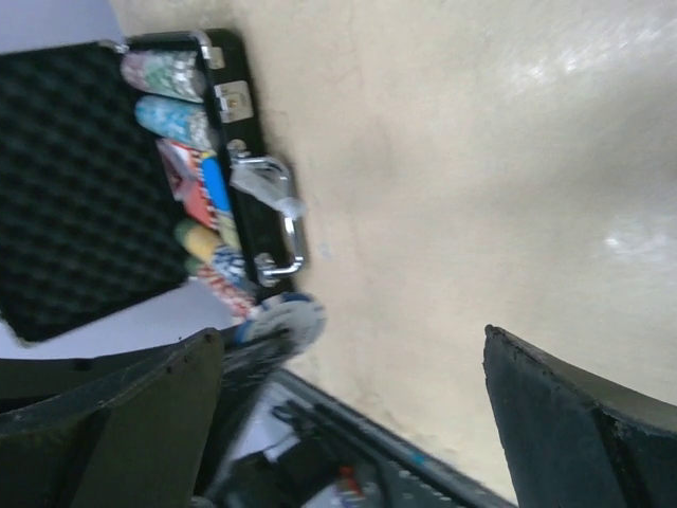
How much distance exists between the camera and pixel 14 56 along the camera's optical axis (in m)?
0.442

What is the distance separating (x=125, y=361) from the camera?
189 mm

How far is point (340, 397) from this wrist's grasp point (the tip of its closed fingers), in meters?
0.360

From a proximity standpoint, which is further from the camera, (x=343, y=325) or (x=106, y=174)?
(x=106, y=174)

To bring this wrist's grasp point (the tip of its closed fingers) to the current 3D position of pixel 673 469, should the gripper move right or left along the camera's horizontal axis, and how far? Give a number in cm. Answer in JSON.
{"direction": "right", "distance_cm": 4.0}

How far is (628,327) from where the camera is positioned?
0.192 meters

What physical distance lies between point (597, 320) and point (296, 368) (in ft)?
1.336

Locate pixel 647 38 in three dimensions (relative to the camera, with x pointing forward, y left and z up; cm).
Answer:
(14.8, -10.3, 7.2)

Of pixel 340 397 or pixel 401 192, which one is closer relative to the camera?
pixel 401 192

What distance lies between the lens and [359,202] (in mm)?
318

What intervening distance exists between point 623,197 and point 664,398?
92mm

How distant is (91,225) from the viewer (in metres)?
0.534

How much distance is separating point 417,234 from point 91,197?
409 mm

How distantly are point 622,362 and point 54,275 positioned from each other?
55.7 cm

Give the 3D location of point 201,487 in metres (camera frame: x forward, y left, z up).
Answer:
(0.198, 0.059, -0.101)

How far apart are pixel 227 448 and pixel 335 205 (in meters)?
0.191

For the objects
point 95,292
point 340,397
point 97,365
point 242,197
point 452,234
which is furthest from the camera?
point 95,292

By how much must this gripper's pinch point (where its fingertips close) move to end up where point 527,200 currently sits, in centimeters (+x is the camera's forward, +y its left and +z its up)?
(6.2, -8.4, 5.3)

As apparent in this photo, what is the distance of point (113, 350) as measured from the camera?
2.222ft

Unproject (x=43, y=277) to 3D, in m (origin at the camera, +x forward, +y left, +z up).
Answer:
(0.522, 0.329, -0.027)

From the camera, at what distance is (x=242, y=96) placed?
1.179ft

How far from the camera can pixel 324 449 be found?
20.87 inches

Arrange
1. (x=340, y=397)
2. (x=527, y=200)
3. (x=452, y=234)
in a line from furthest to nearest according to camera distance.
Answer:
(x=340, y=397)
(x=452, y=234)
(x=527, y=200)

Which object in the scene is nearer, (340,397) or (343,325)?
(343,325)

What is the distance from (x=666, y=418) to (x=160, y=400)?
97 mm

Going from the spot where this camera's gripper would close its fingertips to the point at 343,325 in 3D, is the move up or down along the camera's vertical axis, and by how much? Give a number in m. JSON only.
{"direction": "down", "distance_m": 0.036}

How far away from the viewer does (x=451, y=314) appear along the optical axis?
0.285 metres
